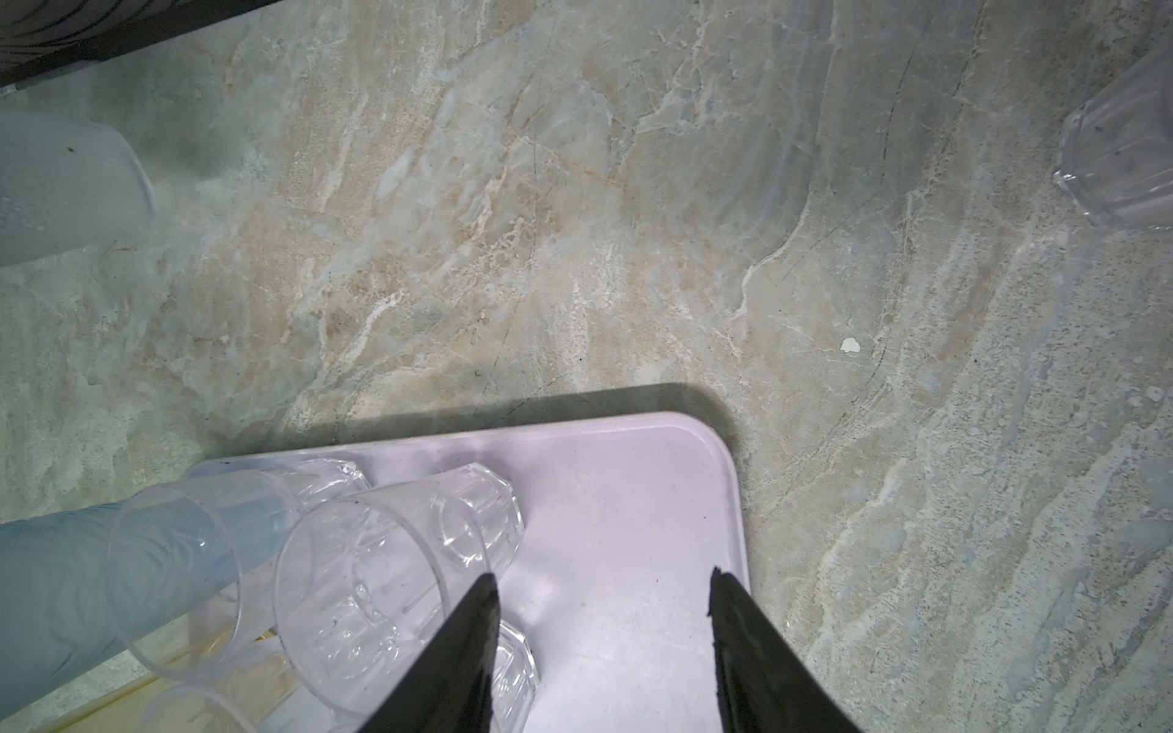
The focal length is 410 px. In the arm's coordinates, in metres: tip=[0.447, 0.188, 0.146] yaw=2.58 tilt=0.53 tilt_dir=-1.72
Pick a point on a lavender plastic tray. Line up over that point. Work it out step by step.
Lavender plastic tray: pixel (625, 487)
Where the gripper would land: (654, 463)
Error right in the image ≈ -0.017 m
Error up in the image ≈ -0.013 m
Image right, in the arm's axes = (cos(yaw), sin(yaw)) = (cos(2.58), sin(2.58)) = (-0.846, 0.533)
Image up, in the arm's axes = (-sin(yaw), cos(yaw)) = (-0.533, -0.846)
Move = error right × image right + error up × image up = -0.017 × (-0.846, 0.533) + (-0.013) × (-0.533, -0.846) = (0.021, 0.002) m
Goal = tip + move = (0.447, 0.188) + (0.021, 0.002) = (0.468, 0.190) m
Distance to move = √(0.021² + 0.002²) = 0.021 m
Lined up already (within 0.02 m)? 0.021 ≥ 0.02, so no
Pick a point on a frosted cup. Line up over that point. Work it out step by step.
Frosted cup: pixel (360, 639)
Where the gripper would land: (654, 463)
Error right in the image ≈ -0.130 m
Error up in the image ≈ -0.068 m
Image right, in the arm's axes = (cos(yaw), sin(yaw)) = (cos(2.58), sin(2.58)) = (-0.846, 0.533)
Image up, in the arm's axes = (-sin(yaw), cos(yaw)) = (-0.533, -0.846)
Move = error right × image right + error up × image up = -0.130 × (-0.846, 0.533) + (-0.068) × (-0.533, -0.846) = (0.146, -0.012) m
Goal = tip + move = (0.447, 0.188) + (0.146, -0.012) = (0.593, 0.176) m
Distance to move = √(0.146² + (-0.012)²) = 0.146 m
Lined up already (within 0.02 m)? 0.146 ≥ 0.02, so no
